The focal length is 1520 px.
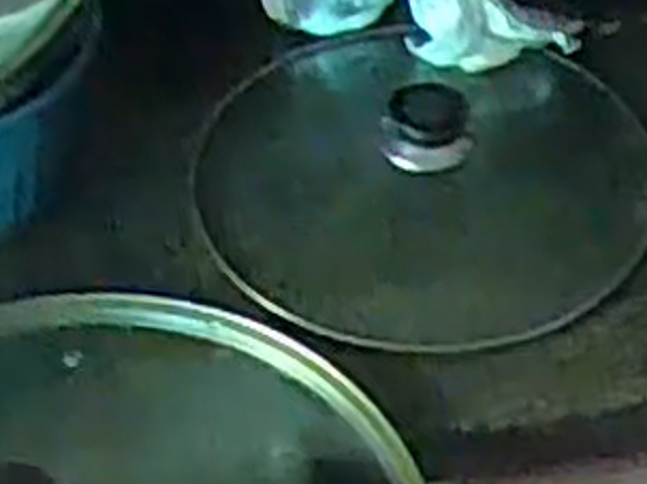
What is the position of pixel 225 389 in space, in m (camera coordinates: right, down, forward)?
(-0.048, 0.072, 0.754)

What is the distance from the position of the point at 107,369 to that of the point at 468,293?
0.619ft

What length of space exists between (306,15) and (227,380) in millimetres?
256

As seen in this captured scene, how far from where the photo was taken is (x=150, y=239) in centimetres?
81.4

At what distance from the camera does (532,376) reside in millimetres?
749

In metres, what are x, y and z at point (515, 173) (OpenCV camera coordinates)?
(0.107, -0.038, 0.845)

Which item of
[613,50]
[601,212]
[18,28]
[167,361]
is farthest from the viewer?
[613,50]

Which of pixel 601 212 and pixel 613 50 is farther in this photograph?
pixel 613 50

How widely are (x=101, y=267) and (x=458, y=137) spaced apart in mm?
203

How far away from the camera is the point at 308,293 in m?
0.79

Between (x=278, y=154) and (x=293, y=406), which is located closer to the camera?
(x=293, y=406)

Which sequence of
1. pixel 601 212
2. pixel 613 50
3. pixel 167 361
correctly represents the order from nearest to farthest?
pixel 167 361 → pixel 601 212 → pixel 613 50

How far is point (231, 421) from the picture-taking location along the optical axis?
2.446ft

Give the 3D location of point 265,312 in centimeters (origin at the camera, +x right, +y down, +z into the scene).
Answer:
(-2.9, 3.6, 78.3)

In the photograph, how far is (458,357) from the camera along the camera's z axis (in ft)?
2.51

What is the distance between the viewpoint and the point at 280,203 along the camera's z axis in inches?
33.23

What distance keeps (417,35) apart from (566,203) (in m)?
0.14

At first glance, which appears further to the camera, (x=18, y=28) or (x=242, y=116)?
(x=242, y=116)

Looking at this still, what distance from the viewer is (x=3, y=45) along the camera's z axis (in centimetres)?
69.8

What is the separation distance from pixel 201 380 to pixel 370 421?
8.9 centimetres

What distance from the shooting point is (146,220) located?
0.83 m

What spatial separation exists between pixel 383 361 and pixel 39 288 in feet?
0.59

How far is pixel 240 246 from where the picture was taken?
0.83m
